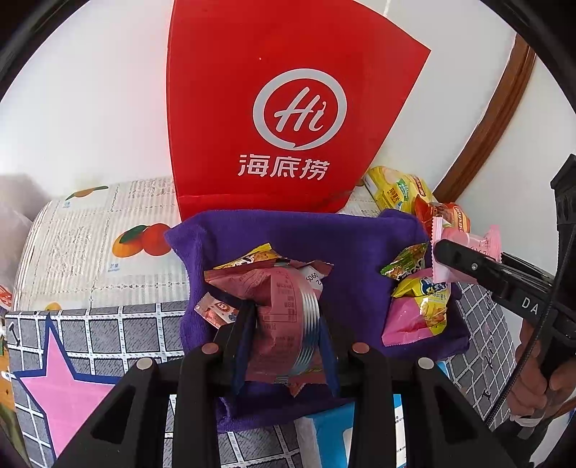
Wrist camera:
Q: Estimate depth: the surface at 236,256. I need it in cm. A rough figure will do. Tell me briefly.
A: It's about 23 centimeters away.
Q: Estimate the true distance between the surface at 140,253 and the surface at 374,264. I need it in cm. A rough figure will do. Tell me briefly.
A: Around 30 centimeters.
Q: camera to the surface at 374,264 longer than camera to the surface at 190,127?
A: yes
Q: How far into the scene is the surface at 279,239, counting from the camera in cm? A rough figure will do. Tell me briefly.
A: 26 centimeters or so.
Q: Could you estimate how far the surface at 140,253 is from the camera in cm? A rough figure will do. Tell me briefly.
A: Depth: 22 centimeters.
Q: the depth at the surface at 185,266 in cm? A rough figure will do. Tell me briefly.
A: 22 centimeters or so.
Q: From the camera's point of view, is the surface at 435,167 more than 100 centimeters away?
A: no
